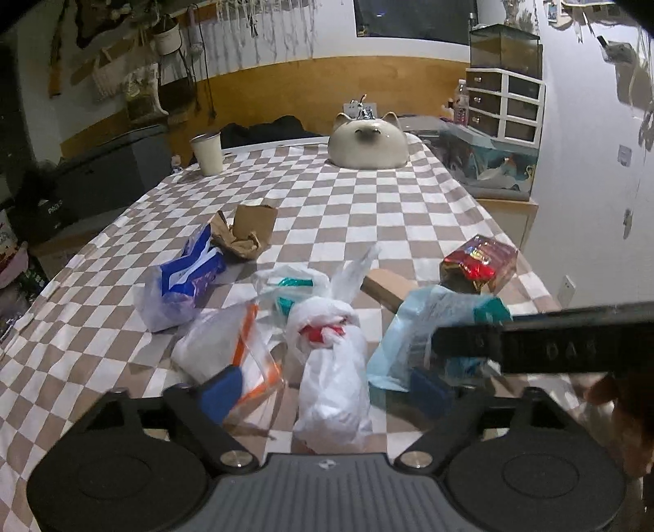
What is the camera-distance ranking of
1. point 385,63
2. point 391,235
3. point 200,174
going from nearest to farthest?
point 391,235 → point 200,174 → point 385,63

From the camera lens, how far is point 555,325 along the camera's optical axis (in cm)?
8.8

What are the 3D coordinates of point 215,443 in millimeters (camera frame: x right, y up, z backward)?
(-27, -36, -66)

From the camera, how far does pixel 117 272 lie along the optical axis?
0.371 meters

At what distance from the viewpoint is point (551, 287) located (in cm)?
96.0

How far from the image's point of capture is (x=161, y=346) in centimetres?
25.7

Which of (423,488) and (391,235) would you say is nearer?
(423,488)

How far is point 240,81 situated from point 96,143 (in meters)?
1.082

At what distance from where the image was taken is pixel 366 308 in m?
0.274

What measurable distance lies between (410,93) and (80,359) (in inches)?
65.30

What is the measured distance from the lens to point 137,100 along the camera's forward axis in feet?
3.921

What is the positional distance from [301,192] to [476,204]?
291 millimetres

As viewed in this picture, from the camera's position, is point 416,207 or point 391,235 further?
point 416,207

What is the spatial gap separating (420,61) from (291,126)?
760 millimetres

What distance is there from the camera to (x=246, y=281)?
323mm

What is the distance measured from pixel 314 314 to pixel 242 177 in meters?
0.534

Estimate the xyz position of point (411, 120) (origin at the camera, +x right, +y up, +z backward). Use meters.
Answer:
(0.387, 0.809, -1.189)

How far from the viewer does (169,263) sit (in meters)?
0.242

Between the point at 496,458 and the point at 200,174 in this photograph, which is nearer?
the point at 496,458

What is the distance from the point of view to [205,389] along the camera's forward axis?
0.373 feet

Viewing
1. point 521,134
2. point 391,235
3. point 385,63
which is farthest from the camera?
point 385,63

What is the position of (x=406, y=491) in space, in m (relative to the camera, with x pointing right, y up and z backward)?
(0.016, -0.038, -0.050)

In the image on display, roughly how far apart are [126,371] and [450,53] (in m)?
1.781
